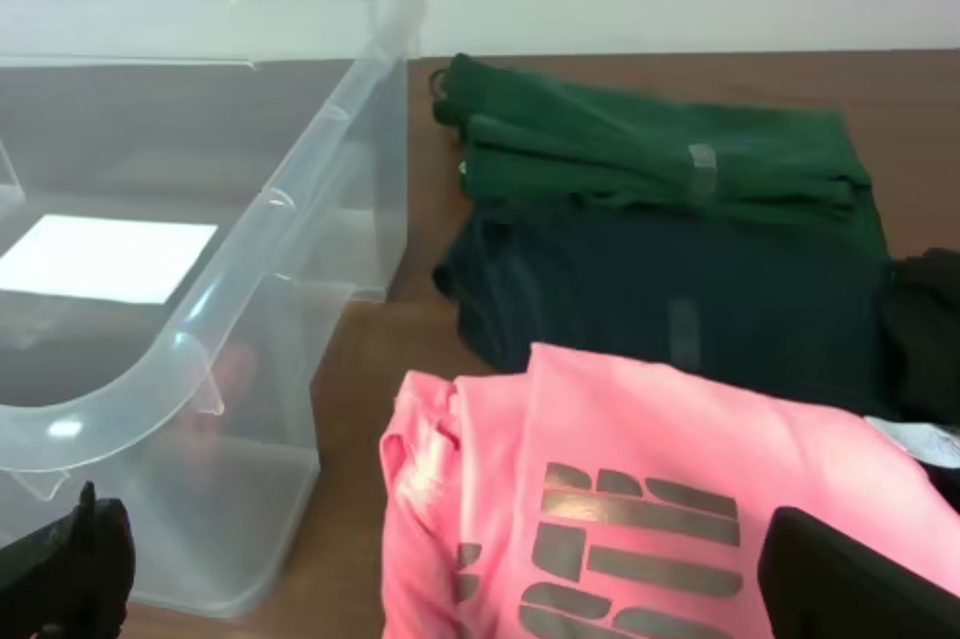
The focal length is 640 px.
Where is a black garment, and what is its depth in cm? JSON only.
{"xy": [732, 299], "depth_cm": 28.5}
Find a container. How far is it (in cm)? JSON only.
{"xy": [117, 209], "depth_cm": 40.1}
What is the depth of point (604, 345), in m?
0.275
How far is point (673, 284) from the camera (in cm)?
29.4
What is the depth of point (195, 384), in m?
0.153
